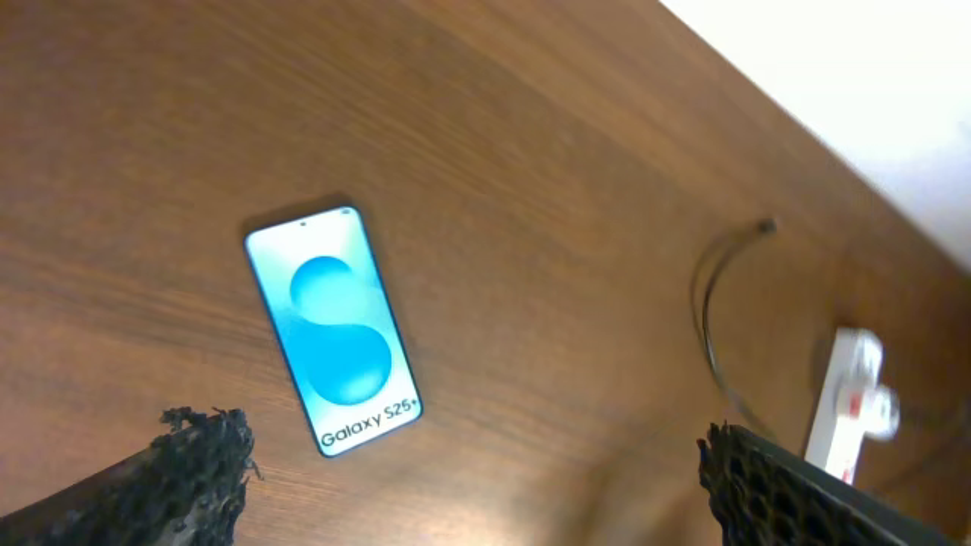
the phone near 311,257 width across	7 centimeters
the phone near 311,257 depth	32 centimeters
approx. length of the phone near 311,257	16 centimeters
